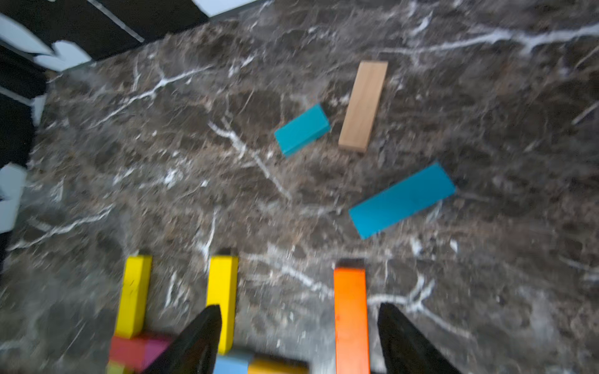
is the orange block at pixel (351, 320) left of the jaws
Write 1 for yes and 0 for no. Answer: 0
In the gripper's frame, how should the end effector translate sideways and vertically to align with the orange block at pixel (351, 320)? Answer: 4.9 centimeters right, 9.5 centimeters down
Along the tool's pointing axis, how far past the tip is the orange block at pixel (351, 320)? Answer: 6.1 centimeters
